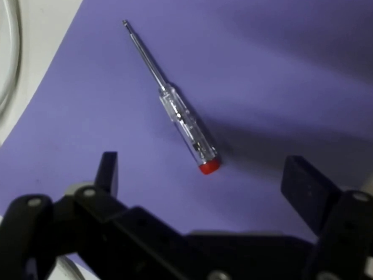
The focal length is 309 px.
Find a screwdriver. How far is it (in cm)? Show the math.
Location: (187, 123)
Edge pixels: (125, 19), (214, 171)
Span in the image = √((214 - 125)² + (171 - 19)²) = 176 px
Actual span ≈ 14.0 cm
Distance from the camera = focal length × actual span / span in the image = 309 × 14.0 / 176 = 24.6 cm
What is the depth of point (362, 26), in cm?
21.2
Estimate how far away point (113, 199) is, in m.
0.114
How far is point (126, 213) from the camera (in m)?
0.097
